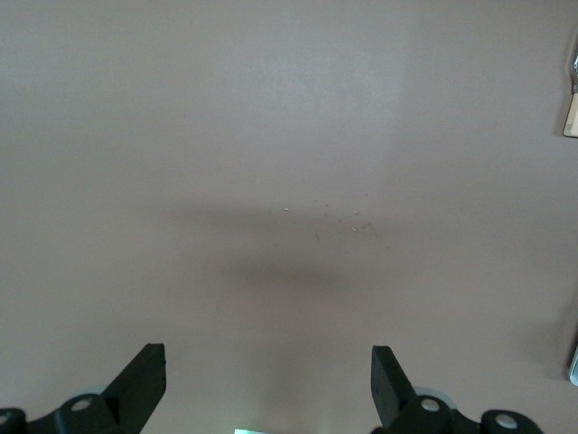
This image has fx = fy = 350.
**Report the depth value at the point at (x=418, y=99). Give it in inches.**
20.3in

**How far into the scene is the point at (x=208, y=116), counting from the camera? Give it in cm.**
53.3cm

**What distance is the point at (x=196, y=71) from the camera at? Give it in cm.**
51.9cm

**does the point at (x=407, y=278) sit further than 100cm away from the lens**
no

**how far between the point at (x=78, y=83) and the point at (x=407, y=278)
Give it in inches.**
23.7in

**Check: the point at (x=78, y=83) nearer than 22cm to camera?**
no

